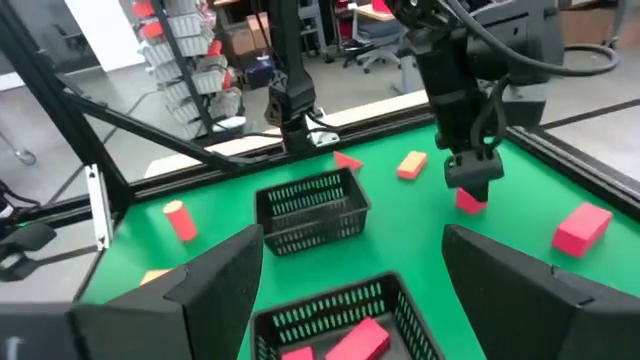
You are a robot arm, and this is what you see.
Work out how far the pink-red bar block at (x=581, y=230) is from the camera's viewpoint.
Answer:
About 13.6 inches from the camera.
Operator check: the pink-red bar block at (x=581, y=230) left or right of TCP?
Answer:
My answer: right.
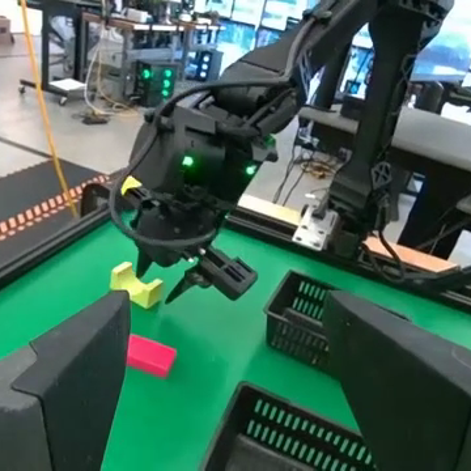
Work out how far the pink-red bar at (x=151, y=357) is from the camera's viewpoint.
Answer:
About 17.7 inches from the camera.
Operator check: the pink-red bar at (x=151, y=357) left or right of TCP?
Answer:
My answer: left.
